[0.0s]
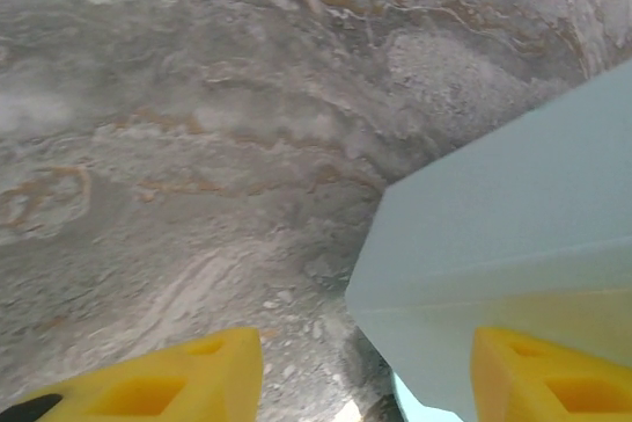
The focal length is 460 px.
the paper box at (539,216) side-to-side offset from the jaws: 3.3 centimetres right.
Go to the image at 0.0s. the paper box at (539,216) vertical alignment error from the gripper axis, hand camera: 2.9 centimetres up.
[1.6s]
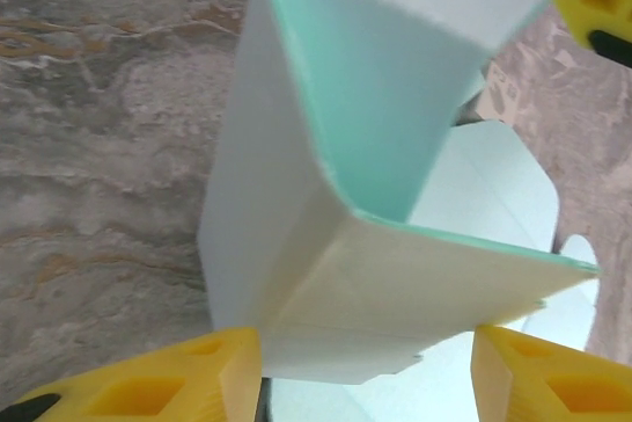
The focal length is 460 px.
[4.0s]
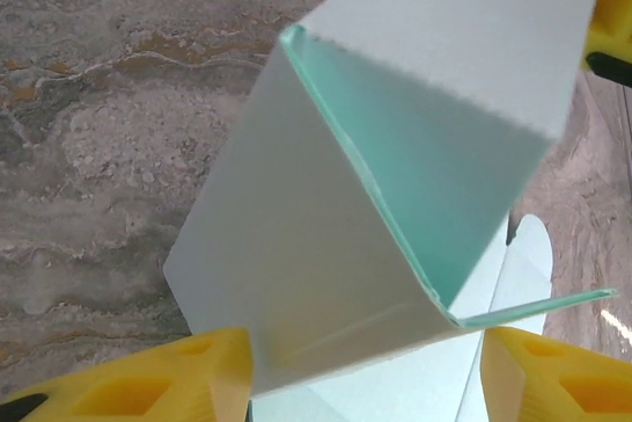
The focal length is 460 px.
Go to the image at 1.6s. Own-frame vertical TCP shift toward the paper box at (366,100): Up.
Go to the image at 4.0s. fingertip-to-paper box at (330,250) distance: 3.4 centimetres.
